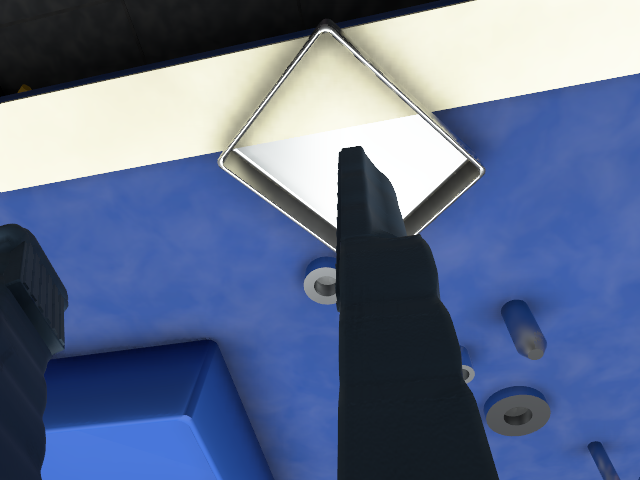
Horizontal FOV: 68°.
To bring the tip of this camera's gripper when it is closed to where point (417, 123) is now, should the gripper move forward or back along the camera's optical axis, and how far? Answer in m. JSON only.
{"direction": "forward", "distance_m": 0.176}

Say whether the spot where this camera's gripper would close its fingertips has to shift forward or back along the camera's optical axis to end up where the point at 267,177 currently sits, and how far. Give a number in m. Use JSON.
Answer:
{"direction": "forward", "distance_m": 0.204}

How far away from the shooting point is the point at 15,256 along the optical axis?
0.538 ft

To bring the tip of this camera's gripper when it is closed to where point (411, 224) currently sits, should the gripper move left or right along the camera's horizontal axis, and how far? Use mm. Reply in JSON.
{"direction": "right", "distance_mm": 66}

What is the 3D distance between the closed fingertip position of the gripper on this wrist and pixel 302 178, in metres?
0.208

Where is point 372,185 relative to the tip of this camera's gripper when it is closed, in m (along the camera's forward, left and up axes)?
(-0.035, -0.008, -0.002)

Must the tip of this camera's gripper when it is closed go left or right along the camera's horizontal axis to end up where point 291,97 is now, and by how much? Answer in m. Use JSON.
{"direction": "left", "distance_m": 0.031}

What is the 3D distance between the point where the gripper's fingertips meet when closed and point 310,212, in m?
0.217

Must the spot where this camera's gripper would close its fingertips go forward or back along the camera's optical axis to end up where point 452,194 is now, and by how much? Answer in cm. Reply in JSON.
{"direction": "forward", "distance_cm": 17.7}

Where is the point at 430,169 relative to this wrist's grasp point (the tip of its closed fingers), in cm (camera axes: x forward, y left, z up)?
(19.5, -8.0, 3.7)

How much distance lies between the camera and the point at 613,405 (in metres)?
0.522

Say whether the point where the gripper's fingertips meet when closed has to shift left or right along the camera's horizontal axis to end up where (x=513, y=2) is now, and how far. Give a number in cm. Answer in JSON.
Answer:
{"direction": "right", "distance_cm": 12.1}

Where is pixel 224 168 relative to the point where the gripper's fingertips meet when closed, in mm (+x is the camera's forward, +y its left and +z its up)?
(169, 82, 34)

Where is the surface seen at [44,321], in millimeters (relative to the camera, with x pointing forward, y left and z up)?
(157, 91, -27)

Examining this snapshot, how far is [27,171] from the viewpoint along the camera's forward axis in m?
0.403

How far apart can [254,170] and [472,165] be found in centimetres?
17.4

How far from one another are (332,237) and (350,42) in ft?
0.511

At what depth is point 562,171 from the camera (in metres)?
0.387

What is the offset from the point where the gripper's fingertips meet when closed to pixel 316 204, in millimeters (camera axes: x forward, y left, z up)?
(216, 13, 10)

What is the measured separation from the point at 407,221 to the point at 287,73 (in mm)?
160
